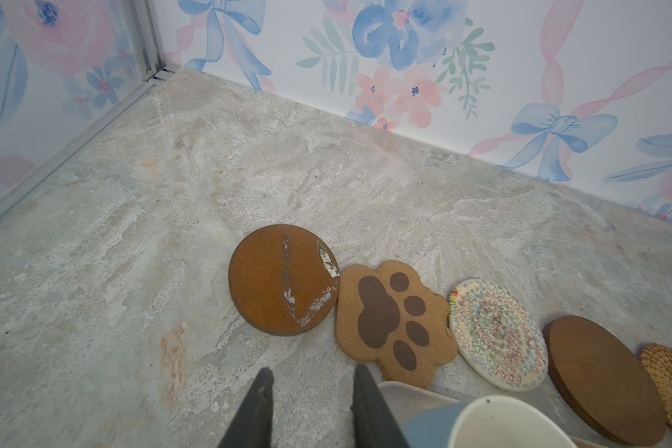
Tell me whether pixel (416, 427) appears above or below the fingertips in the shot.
In the shot, pixel (416, 427) is below the fingertips.
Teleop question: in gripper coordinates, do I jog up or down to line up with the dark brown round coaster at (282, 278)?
Shift down.
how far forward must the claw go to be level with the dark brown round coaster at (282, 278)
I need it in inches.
Estimated 5.8 inches.
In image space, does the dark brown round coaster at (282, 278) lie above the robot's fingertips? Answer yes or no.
Yes.
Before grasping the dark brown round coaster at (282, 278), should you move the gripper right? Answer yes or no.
No.
